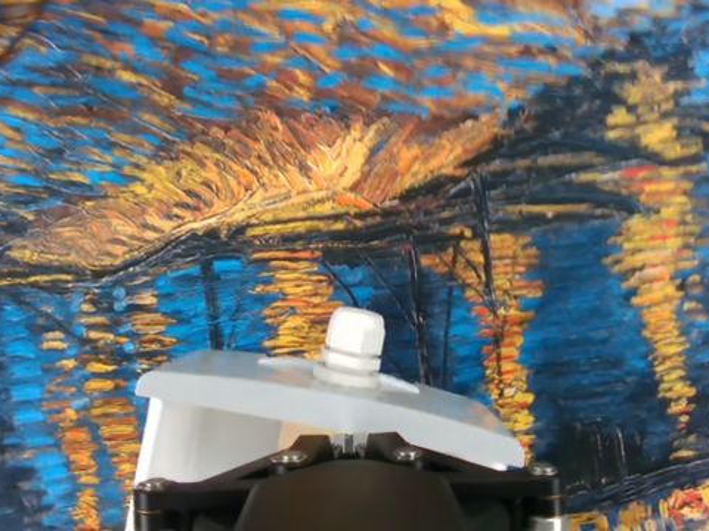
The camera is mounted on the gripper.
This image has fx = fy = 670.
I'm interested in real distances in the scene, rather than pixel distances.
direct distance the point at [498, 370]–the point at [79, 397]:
30 cm
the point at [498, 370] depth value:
47 cm
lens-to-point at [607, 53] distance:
46 cm
